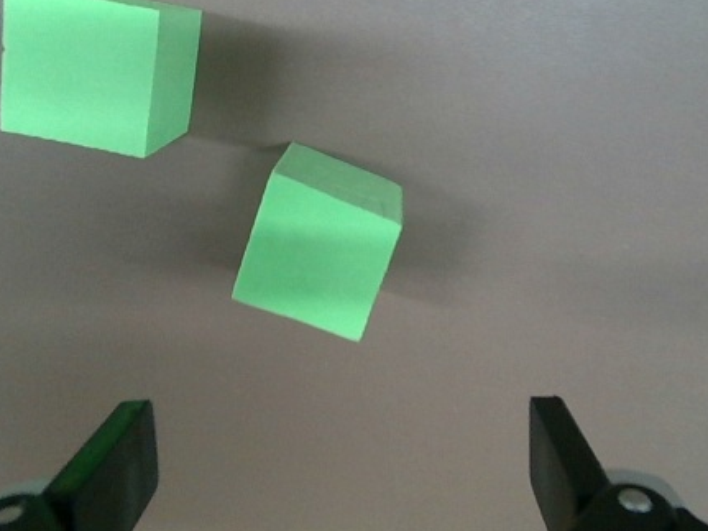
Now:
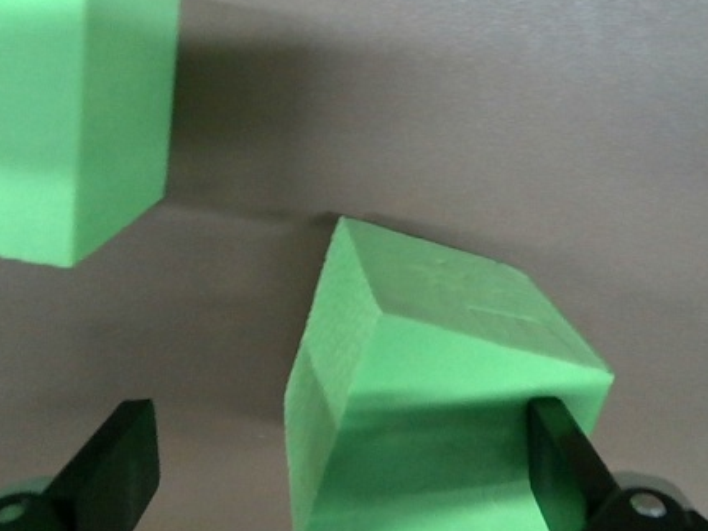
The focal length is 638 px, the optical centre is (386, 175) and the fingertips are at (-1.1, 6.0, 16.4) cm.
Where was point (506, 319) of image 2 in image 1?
[356, 195]
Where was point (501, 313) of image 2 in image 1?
[356, 193]
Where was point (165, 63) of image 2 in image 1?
[192, 52]
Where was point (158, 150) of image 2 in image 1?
[187, 101]
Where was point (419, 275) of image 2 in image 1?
[317, 169]
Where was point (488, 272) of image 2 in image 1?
[371, 179]
